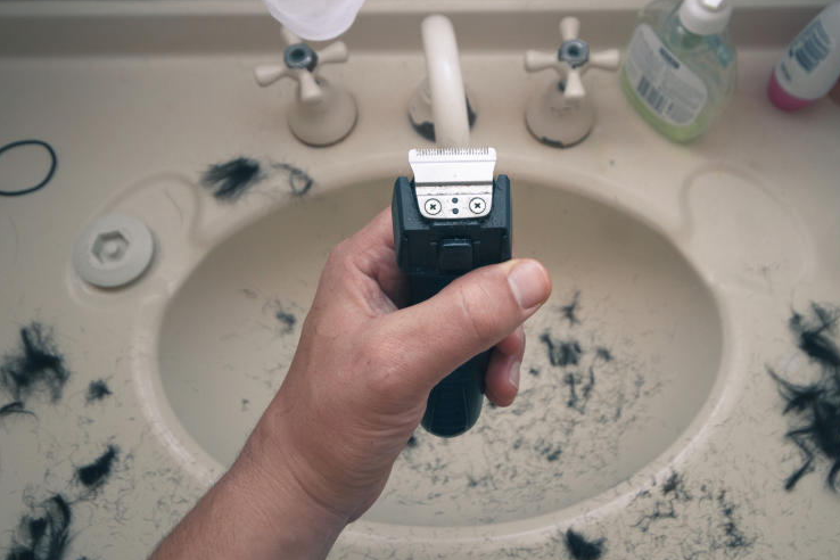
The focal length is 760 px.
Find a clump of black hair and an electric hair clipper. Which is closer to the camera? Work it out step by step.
Clump of black hair: pixel (832, 410), depth ≈ 47.7 cm
Electric hair clipper: pixel (447, 250), depth ≈ 35.7 cm
Compare the depths: 35.7 < 47.7
Closer to the camera: electric hair clipper
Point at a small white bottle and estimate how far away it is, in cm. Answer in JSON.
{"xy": [817, 56], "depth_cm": 51.5}
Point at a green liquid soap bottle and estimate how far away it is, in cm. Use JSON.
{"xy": [689, 46], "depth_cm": 50.9}
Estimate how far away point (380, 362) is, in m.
0.361
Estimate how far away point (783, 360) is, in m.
0.491
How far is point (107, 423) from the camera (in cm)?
48.4
